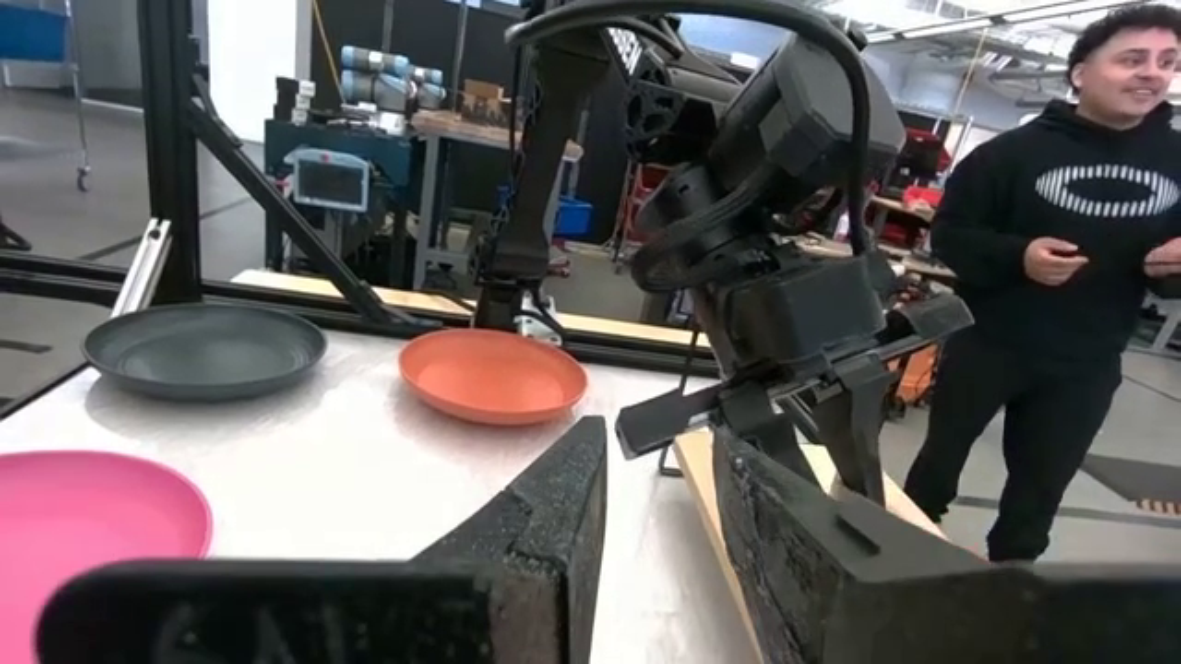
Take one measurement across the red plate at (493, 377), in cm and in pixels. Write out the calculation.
Physical span ≈ 18.5 cm
Edges: (402, 367), (585, 388)
Apparent span = √((585 - 402)² + (388 - 367)²) = 184 px
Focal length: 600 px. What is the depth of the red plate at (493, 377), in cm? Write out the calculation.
Depth = focal length · physical span / apparent span = 600 · 18.5 / 184 = 60.3 cm
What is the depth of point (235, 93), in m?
3.811
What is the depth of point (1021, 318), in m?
1.300
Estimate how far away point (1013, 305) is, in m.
1.298
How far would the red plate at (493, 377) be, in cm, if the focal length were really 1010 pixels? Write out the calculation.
Depth = focal length · physical span / apparent span = 1010 · 18.5 / 184 = 101.5 cm
